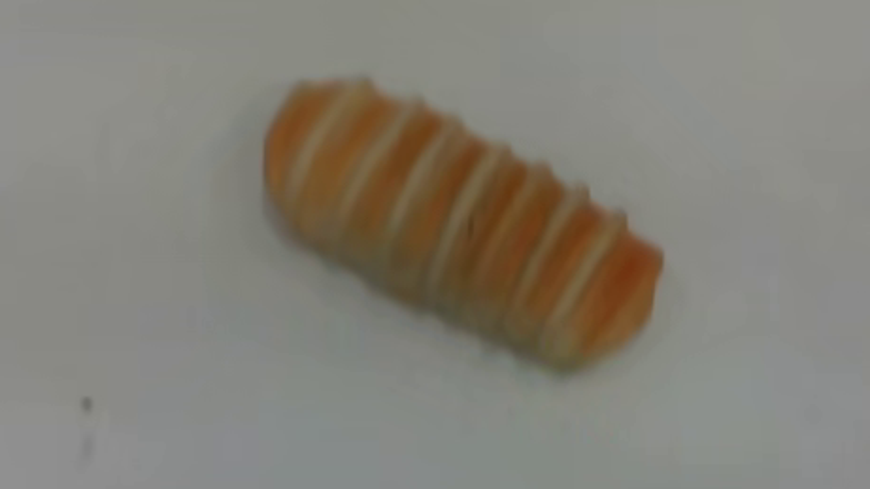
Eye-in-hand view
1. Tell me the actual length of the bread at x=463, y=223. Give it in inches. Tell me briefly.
Taking its longest dimension, the bread at x=463, y=223 measures about 5.3 in.
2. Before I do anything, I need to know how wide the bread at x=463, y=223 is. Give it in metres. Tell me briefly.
The estimated width of the bread at x=463, y=223 is 0.058 m.
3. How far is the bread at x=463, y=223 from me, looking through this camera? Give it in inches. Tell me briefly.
The bread at x=463, y=223 appears at a camera distance of 14.0 in.
